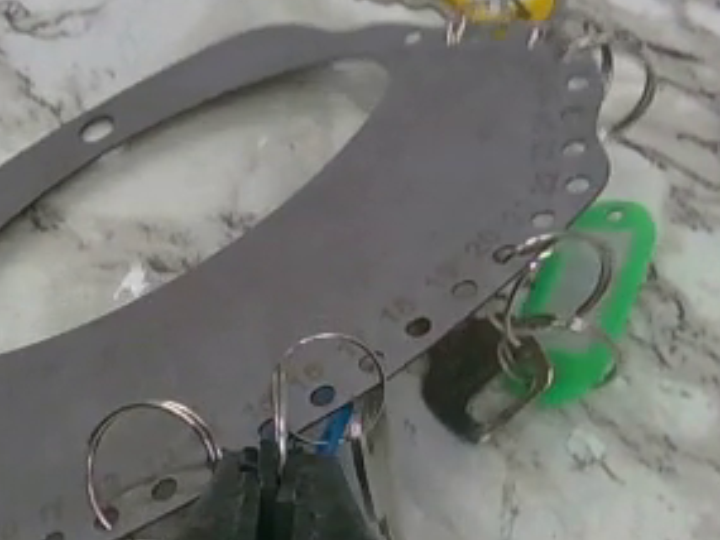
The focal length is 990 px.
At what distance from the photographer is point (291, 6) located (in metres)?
0.248

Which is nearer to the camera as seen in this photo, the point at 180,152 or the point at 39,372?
the point at 39,372

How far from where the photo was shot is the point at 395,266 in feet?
0.609

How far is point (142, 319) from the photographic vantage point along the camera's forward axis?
19.4 centimetres

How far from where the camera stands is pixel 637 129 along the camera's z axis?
227 millimetres

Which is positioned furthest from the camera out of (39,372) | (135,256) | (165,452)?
(135,256)

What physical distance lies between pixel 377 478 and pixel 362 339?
0.032m

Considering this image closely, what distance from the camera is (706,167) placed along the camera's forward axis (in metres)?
0.222

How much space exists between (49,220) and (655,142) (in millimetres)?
137

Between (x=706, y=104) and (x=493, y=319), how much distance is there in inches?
3.07

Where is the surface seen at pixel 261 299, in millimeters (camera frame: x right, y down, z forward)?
(-19, 6, 190)

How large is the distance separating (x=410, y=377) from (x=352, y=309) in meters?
0.027

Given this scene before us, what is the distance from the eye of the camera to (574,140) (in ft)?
0.626

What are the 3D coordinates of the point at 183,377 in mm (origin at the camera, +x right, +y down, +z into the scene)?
(-33, 20, 183)

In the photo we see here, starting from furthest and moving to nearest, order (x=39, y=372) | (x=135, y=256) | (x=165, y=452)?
1. (x=135, y=256)
2. (x=39, y=372)
3. (x=165, y=452)

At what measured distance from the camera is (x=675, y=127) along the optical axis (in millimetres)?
226

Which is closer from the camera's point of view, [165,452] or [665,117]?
[165,452]

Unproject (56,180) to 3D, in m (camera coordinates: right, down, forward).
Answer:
(-0.069, -0.020, 0.227)

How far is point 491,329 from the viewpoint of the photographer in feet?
0.636

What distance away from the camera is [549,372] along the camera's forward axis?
19.2cm

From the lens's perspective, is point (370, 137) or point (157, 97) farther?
point (157, 97)

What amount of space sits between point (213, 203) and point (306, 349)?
58mm

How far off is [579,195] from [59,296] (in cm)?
11.2
